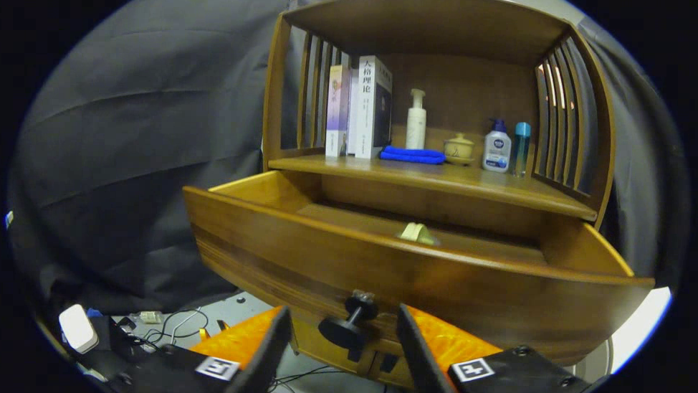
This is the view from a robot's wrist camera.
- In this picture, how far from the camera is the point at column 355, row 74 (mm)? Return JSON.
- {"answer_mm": 459}
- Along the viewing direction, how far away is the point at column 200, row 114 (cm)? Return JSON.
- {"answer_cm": 72.6}
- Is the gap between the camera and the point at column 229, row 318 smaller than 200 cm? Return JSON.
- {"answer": true}
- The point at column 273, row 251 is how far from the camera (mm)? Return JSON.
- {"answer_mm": 193}
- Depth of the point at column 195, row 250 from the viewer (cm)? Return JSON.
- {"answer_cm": 77.5}
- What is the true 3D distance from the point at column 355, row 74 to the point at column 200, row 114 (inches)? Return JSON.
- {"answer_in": 25.4}
